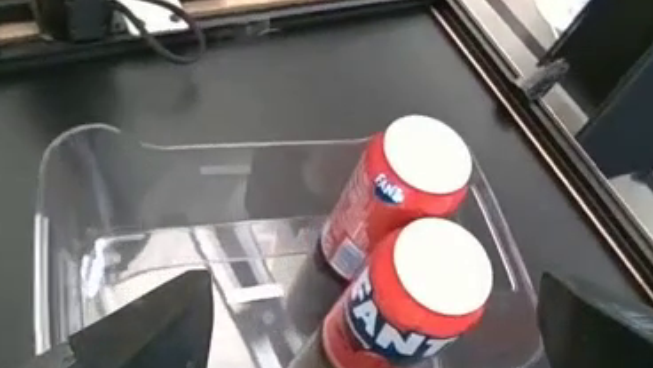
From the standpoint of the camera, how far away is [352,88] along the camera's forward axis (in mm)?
528

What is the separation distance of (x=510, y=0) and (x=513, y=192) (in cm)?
198.7

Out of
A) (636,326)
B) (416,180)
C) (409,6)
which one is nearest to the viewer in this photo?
(636,326)

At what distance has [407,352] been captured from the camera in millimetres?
305

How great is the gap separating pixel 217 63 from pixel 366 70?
140 millimetres

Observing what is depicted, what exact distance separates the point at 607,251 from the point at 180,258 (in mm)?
366

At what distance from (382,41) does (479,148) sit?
5.72 inches

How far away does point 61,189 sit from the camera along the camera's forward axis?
1.029 ft

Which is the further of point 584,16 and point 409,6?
point 584,16

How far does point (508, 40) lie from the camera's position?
6.921 feet

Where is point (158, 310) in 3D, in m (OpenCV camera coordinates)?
(-0.025, 0.019, 0.084)

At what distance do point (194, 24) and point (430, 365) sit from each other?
322 mm

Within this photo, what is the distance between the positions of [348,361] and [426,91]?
297mm

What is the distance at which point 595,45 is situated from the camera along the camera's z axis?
1.554 meters

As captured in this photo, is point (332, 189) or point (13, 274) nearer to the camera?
point (13, 274)

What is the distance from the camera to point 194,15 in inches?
19.63

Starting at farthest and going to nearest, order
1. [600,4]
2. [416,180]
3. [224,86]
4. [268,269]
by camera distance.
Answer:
1. [600,4]
2. [224,86]
3. [268,269]
4. [416,180]

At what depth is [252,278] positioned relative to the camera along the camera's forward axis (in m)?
0.398

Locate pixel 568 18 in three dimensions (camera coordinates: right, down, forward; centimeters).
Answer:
(90.7, -61.7, 216.0)

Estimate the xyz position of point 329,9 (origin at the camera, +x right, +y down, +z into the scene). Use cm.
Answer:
(0.3, -16.8, 55.7)

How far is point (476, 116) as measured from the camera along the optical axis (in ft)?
1.815

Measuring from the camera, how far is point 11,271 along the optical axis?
0.356 meters
